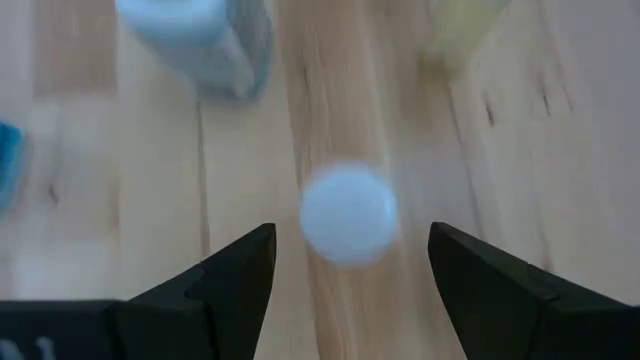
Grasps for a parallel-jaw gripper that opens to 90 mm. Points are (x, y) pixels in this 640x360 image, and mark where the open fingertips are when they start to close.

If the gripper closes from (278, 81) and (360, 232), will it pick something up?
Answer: No

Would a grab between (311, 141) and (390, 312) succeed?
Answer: Yes

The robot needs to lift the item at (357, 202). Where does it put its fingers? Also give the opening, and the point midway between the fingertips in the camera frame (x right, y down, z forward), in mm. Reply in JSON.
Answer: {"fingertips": [[280, 215], [411, 231]], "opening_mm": 49, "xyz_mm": [8, 15, 121]}

